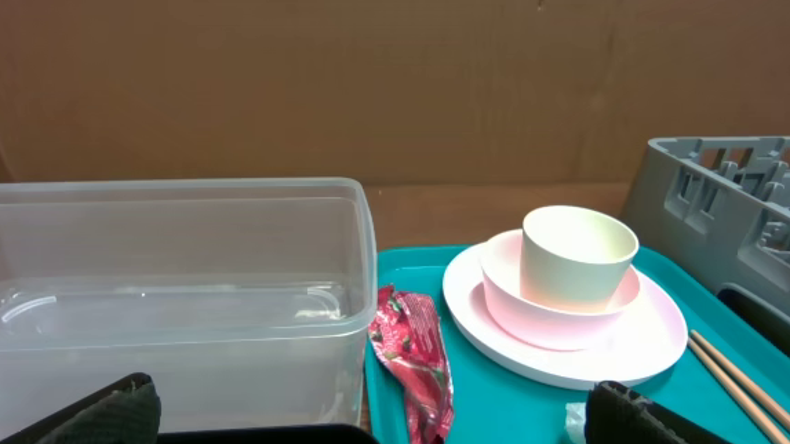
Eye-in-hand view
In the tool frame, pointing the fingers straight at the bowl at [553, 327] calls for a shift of 12.4 centimeters to the right and 11.9 centimeters down.
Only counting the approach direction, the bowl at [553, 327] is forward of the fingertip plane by 18.1 centimeters.
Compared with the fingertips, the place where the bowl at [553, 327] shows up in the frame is higher.
